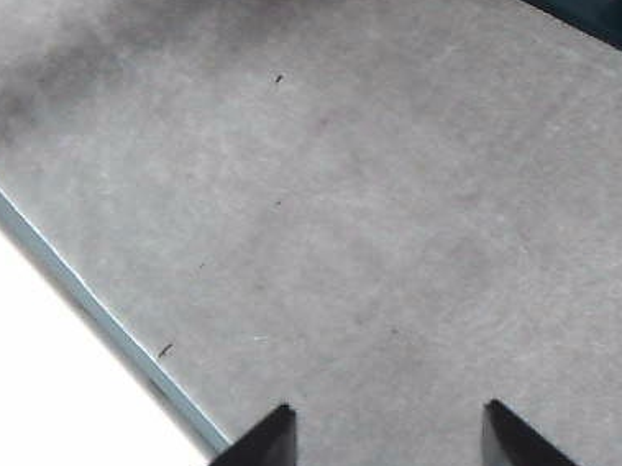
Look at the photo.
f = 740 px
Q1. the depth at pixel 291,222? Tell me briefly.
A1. It's roughly 371 millimetres from the lens.

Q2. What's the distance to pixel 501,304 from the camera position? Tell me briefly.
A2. 310 millimetres, roughly.

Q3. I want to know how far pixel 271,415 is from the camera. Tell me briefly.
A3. 118 millimetres from the camera.

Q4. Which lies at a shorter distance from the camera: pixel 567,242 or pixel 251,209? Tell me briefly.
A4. Pixel 567,242, it seems.

